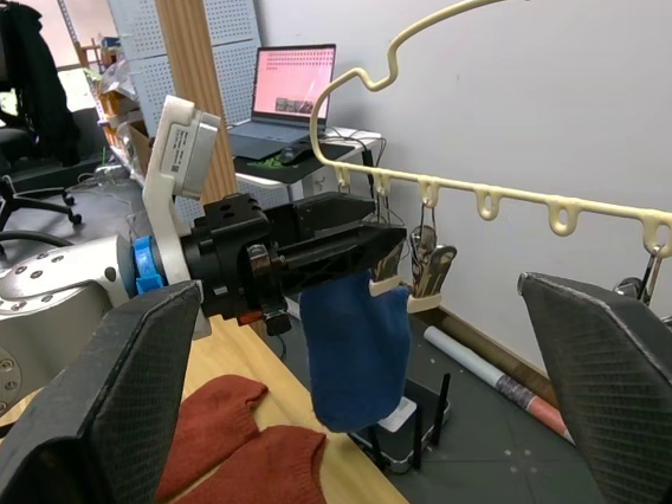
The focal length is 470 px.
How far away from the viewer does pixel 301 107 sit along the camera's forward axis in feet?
4.295

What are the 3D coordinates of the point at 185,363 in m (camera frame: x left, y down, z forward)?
(0.031, 0.023, 0.095)

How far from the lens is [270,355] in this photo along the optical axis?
493 mm

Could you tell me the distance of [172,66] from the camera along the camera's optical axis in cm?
46.4

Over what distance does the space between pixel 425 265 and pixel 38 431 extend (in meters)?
0.209

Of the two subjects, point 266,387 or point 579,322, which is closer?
point 579,322

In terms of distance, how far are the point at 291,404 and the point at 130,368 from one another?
385 mm

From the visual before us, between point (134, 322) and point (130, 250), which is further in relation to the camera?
point (130, 250)

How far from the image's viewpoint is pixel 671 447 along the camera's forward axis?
64 millimetres

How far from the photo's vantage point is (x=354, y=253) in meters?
0.239

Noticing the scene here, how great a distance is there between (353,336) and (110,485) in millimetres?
258

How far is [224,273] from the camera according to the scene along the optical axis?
21.9 cm

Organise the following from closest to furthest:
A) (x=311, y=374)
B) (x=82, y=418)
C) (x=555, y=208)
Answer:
(x=82, y=418)
(x=555, y=208)
(x=311, y=374)

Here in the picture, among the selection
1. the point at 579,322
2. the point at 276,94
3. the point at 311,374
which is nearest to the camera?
the point at 579,322

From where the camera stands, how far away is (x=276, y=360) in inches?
19.18

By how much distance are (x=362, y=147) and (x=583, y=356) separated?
41.64 inches

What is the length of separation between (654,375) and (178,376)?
0.080 metres

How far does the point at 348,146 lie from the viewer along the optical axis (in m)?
1.119

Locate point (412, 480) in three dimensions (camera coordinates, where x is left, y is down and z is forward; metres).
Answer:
(-0.164, 0.493, 1.009)

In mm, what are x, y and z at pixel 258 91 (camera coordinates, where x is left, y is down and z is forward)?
(242, -499, 1424)

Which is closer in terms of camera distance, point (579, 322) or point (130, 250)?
point (579, 322)

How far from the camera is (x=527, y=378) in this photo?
1176mm

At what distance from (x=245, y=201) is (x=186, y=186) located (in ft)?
0.115
